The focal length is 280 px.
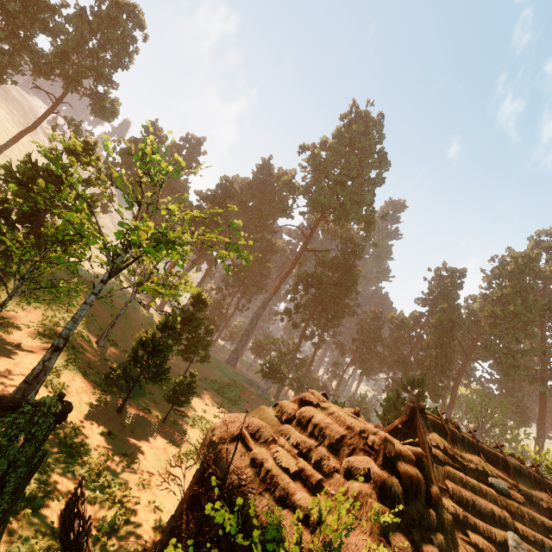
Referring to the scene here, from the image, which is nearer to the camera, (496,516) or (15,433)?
(15,433)

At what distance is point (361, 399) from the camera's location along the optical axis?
4916 cm

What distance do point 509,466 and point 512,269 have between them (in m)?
51.6

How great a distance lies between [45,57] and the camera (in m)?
29.2

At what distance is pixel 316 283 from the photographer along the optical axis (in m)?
43.2

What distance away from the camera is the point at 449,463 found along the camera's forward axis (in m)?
12.0

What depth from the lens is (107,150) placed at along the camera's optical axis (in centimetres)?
1147

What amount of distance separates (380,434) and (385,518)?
11.6 ft

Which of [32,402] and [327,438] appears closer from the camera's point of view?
[32,402]

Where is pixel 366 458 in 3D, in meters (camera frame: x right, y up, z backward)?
(2.39, -4.79, -7.25)

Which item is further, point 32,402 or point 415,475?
point 415,475

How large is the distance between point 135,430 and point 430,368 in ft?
151

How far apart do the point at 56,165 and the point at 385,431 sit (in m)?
20.4

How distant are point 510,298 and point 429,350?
16.9m

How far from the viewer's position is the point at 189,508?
8969 millimetres

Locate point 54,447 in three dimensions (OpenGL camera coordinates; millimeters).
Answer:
(-8711, -6741, -10867)

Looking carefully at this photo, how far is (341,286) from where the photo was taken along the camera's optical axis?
4628 centimetres

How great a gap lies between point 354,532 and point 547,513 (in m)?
13.9

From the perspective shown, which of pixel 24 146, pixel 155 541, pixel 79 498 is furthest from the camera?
pixel 24 146

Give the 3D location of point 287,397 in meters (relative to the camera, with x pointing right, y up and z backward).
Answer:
(2.42, -25.18, -57.34)

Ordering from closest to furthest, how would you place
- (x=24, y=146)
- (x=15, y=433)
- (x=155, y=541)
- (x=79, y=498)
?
1. (x=15, y=433)
2. (x=79, y=498)
3. (x=155, y=541)
4. (x=24, y=146)

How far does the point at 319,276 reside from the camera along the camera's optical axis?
44.2 m

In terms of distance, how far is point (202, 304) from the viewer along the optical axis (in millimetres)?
25844
